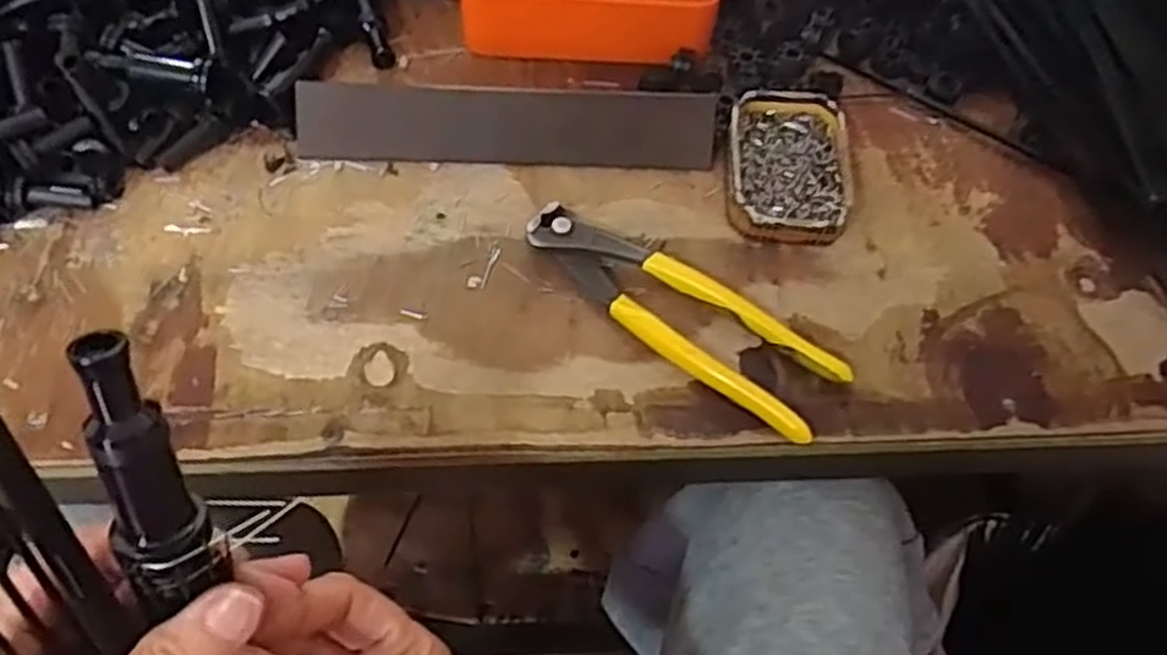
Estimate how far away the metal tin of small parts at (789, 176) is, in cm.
46.0
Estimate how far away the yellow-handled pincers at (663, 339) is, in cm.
41.7
